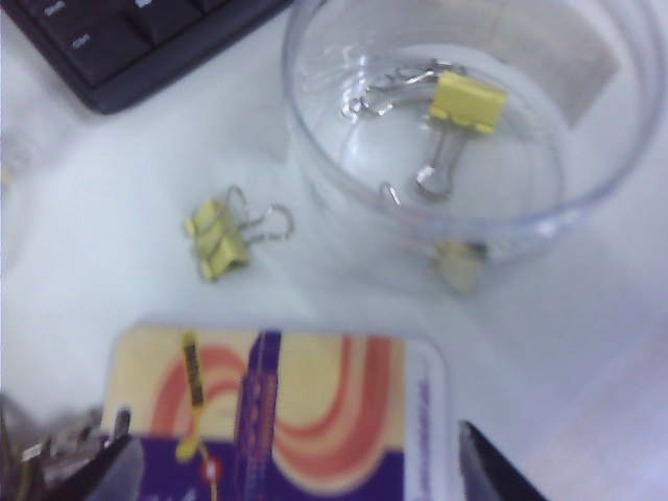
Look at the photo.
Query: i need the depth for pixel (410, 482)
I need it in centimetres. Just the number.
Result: 14.8
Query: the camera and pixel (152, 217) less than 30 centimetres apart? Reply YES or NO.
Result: YES.
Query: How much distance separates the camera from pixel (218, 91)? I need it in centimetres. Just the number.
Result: 19.8
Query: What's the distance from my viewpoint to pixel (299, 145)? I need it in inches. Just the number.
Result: 7.4
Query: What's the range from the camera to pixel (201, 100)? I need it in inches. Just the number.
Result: 7.7
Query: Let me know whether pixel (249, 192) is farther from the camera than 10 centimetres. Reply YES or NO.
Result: YES.
